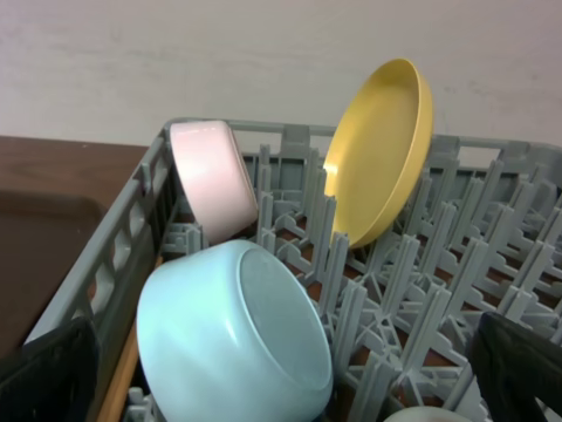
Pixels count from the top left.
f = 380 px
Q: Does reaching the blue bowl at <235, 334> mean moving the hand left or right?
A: left
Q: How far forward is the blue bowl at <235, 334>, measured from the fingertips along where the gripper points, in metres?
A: 0.06
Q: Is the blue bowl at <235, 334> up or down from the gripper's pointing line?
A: down
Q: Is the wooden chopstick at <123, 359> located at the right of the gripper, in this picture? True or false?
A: False
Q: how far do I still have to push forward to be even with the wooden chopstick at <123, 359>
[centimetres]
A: 12
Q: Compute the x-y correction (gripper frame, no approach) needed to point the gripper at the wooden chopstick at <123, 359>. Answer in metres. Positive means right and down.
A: [-0.11, 0.13]
